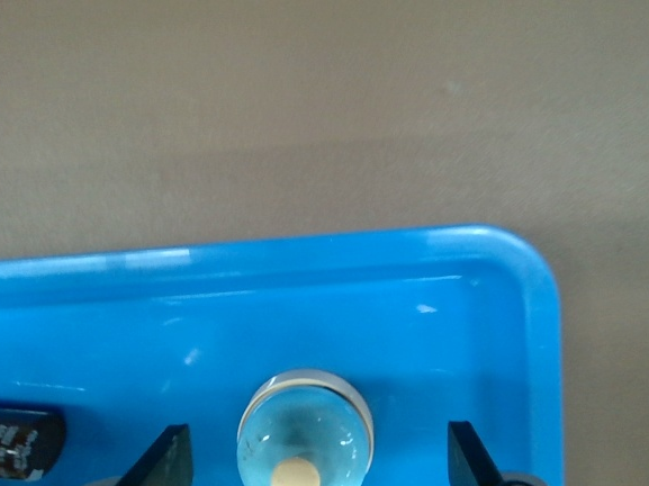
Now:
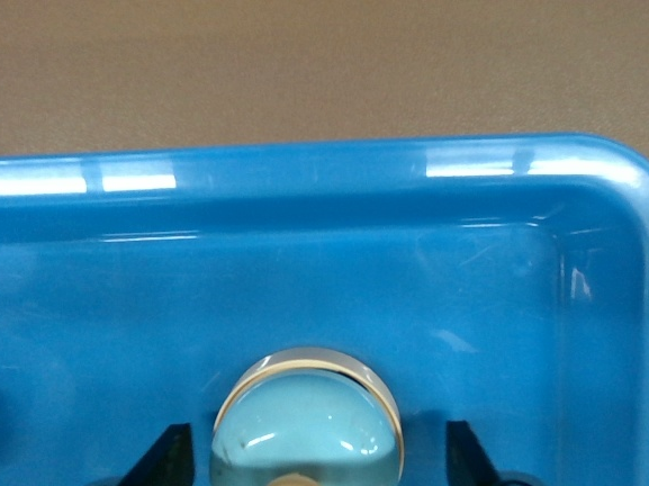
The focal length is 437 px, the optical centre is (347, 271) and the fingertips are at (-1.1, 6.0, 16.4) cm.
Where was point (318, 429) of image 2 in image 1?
[311, 428]
